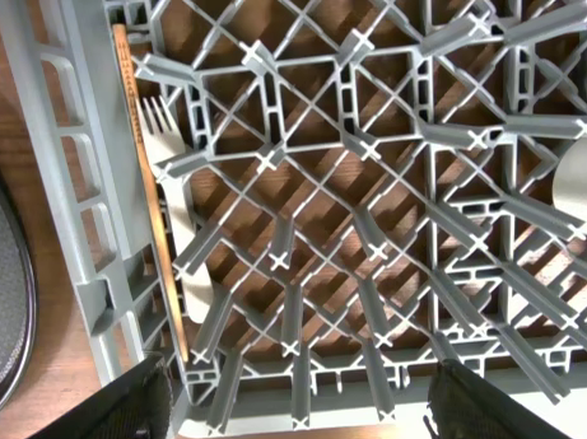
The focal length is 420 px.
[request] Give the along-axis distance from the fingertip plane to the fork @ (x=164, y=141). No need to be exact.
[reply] 8 inches
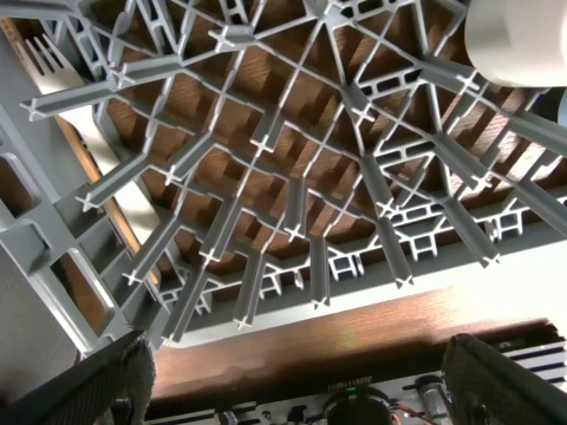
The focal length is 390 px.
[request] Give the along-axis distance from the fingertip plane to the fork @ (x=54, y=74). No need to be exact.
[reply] 7 inches
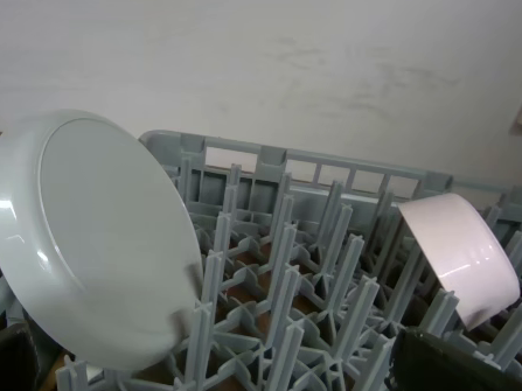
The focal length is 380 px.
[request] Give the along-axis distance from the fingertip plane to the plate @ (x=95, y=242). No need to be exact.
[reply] 5 inches
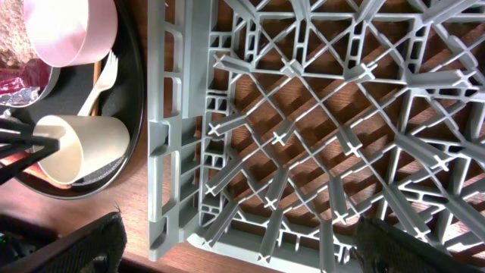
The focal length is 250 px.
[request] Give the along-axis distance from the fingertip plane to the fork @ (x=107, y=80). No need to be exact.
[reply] 10 inches
